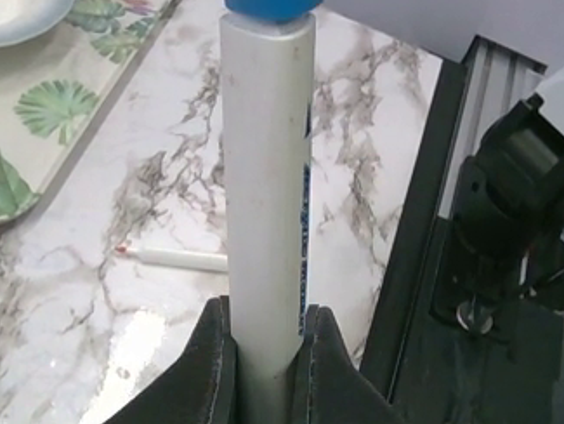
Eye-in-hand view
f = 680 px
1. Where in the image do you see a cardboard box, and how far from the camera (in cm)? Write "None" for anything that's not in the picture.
None
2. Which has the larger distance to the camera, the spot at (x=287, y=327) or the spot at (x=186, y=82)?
the spot at (x=186, y=82)
